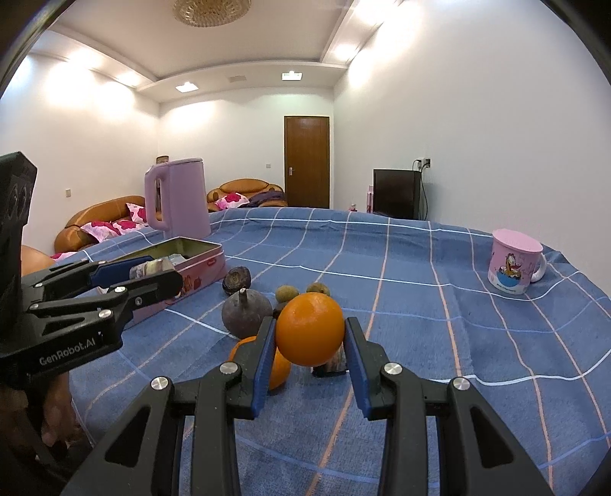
> Between the spot at pixel <291, 148> and the spot at pixel <409, 376>, how far is it?
[A] 175.9 centimetres
[B] 462.9 centimetres
[C] 285.3 centimetres
B
> camera to the spot at pixel <291, 148> longer than camera to the spot at pixel <210, 406>?
[A] Yes
[B] No
A
> In this picture, how far from the camera is the spot at pixel <482, 385>?
[A] 13.5 centimetres
[B] 7.8 centimetres
A
> Could you estimate how far the spot at pixel <217, 226> is from the camera?
[A] 62.8 centimetres
[B] 101.5 centimetres
A
> How far is the spot at pixel <122, 150> beyond the spot at pixel <409, 376> as seen from the camera?
[A] 459.7 centimetres
[B] 244.0 centimetres
[C] 129.5 centimetres
[D] 68.7 centimetres
B
> Guess how far the spot at pixel <451, 313> is from the lens.
[A] 23.5 centimetres
[B] 57.3 centimetres
[C] 89.4 centimetres
[D] 36.7 centimetres
A
